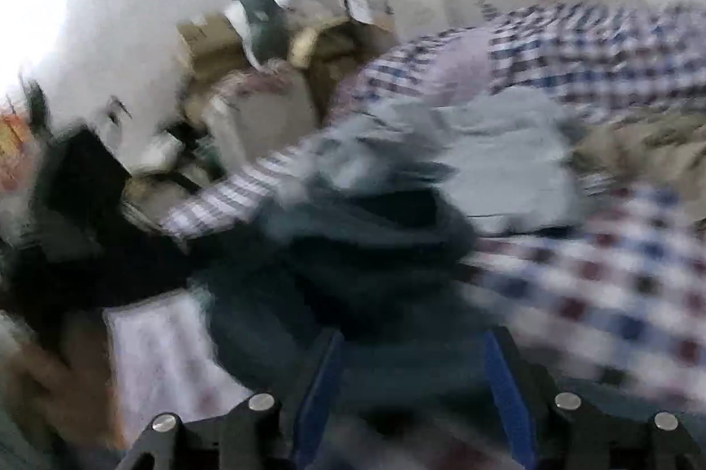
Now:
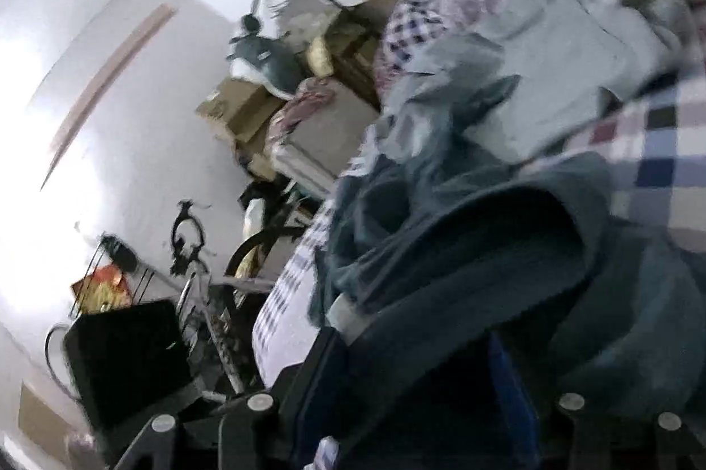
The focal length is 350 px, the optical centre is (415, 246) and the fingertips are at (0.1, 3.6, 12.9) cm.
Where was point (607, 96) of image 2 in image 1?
[509, 223]
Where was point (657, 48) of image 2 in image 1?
[568, 207]
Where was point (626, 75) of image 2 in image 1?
[532, 215]
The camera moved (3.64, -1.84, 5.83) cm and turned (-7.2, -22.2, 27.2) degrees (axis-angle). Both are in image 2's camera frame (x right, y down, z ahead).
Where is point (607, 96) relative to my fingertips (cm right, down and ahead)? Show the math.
Same point in image 1: (509, 223)
Lens distortion: too large to triangulate
Depth by eye ≈ 22.3 cm
Right of the camera ≈ 14.9 cm
Down from the camera ≈ -11.6 cm
Offset = (right, down, depth) - fingertips = (14.9, -11.6, 22.3) - (0.1, 3.6, 12.9) = (14.8, -15.2, 9.4) cm
Would the fingertips close on that exact spot? no
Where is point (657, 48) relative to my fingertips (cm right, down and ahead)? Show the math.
Same point in image 1: (568, 207)
Lens distortion: too large to triangulate
Depth by eye ≈ 17.3 cm
Right of the camera ≈ 17.2 cm
Down from the camera ≈ -14.1 cm
Offset = (right, down, depth) - fingertips = (17.2, -14.1, 17.3) - (0.1, 3.6, 12.9) = (17.1, -17.7, 4.4) cm
Would the fingertips close on that exact spot? no
